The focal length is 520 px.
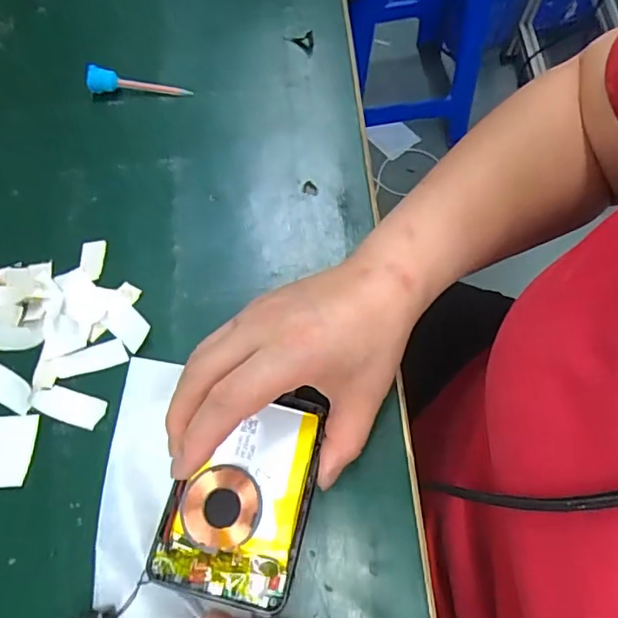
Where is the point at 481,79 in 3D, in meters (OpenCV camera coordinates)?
(0.469, -0.623, 1.419)

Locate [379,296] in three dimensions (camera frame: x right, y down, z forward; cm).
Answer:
(3.7, -0.7, 27.2)

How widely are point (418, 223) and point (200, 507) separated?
191 millimetres

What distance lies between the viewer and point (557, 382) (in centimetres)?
21.0

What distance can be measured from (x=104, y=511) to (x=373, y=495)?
0.482 ft

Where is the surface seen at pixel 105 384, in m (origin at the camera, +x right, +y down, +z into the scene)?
(-0.123, 0.045, 0.316)

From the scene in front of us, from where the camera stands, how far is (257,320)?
0.870ft

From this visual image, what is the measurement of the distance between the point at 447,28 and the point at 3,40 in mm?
1184

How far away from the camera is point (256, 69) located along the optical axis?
0.411 meters

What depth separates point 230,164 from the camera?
0.378 meters

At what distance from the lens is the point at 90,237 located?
13.96 inches

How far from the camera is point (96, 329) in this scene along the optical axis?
0.329 meters

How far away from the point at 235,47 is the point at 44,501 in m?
0.354

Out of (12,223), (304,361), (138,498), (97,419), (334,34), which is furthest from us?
(334,34)

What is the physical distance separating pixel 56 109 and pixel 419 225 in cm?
30.1

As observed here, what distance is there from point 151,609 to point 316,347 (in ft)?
0.541

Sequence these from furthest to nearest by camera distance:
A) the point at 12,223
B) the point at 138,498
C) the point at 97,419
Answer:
the point at 12,223 → the point at 97,419 → the point at 138,498

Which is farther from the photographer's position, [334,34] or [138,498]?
[334,34]

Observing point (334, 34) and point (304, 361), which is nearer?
point (304, 361)

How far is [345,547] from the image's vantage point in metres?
0.283

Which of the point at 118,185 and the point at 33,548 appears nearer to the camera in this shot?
the point at 33,548

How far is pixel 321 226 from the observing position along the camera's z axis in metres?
0.358

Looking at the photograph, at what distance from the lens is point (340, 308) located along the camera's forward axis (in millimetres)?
265
